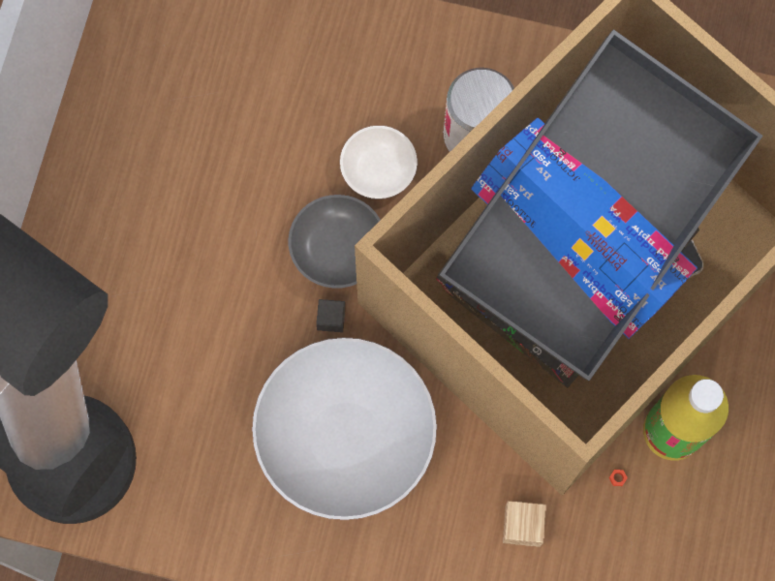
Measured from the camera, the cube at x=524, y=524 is 5.6 feet away.
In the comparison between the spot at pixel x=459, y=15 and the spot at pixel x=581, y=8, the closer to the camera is the spot at pixel x=459, y=15.
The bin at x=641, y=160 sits 5.3 feet from the camera.
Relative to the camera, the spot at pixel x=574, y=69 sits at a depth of 5.7 feet.
